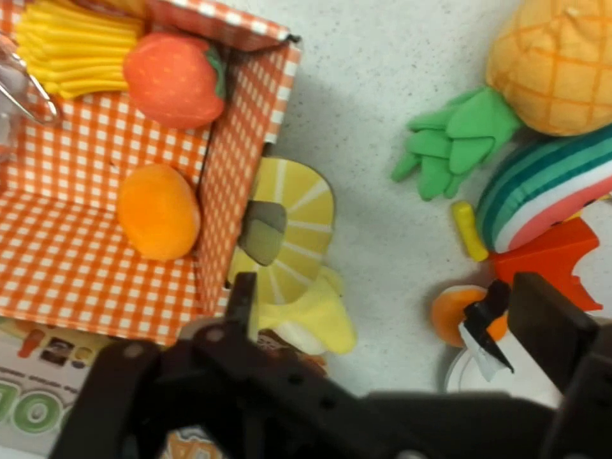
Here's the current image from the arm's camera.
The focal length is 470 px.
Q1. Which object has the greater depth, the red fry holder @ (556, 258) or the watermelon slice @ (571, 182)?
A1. red fry holder

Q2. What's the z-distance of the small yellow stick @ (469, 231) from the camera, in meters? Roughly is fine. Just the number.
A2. 0.35

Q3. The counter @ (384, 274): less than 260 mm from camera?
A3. No

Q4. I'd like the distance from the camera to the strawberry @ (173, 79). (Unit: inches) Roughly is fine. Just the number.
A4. 9

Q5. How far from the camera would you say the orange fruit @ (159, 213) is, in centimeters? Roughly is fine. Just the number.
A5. 28

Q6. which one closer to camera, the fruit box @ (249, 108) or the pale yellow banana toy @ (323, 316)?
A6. fruit box

